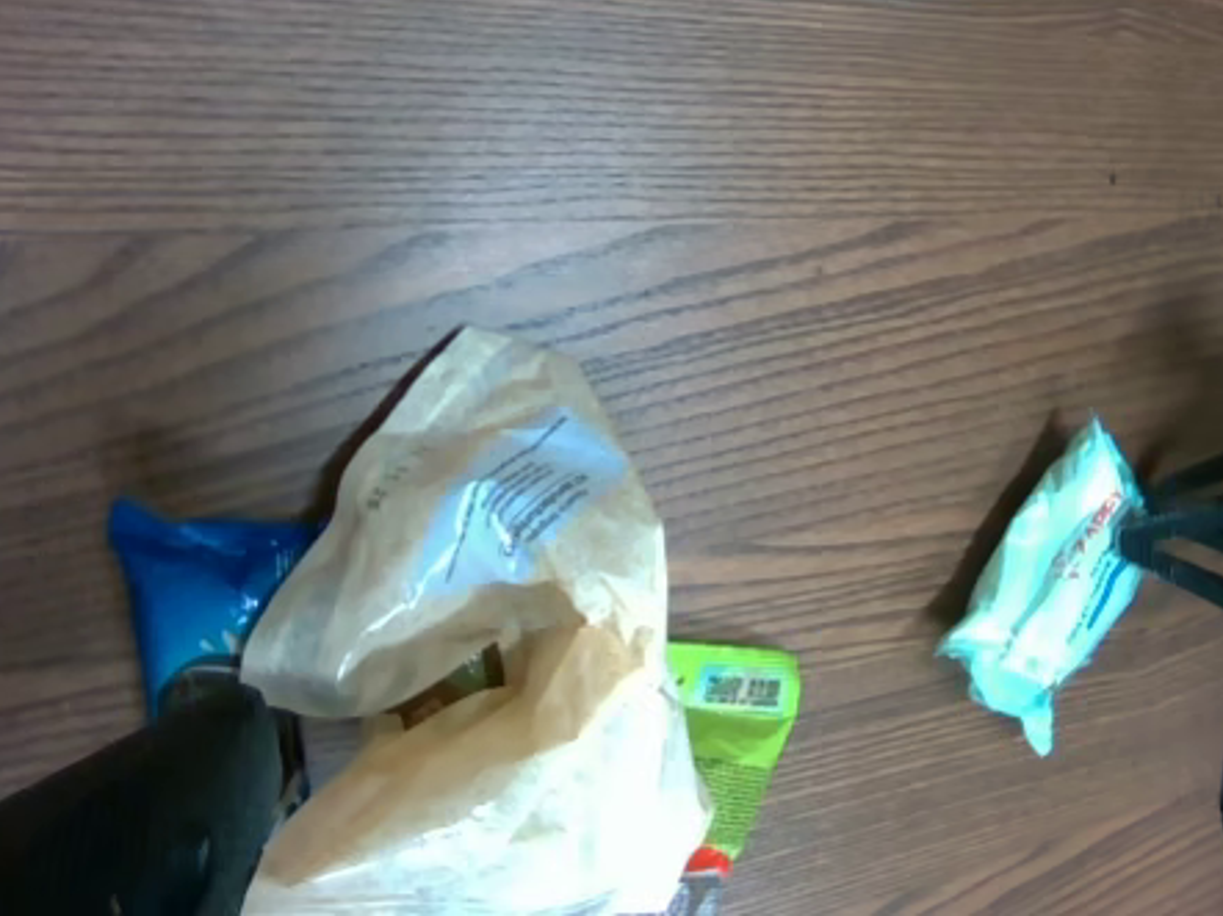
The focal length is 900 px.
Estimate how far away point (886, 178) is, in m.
0.355
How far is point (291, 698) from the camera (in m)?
0.250
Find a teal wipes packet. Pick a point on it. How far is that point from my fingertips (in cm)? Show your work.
Where the fingertips would meet: at (728, 739), depth ≈ 9.5 cm
Teal wipes packet: at (1055, 588), depth ≈ 37.1 cm
Ahead = object depth - fingertip depth = 37.1 - 9.5 = 27.6 cm
Right of the fingertips ≈ 13.3 cm
Down from the fingertips ≈ 3.5 cm
Total distance = √(ahead² + right² + down²) = √(27.6² + 13.3² + 3.5²) = 30.8 cm
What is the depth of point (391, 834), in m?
0.203
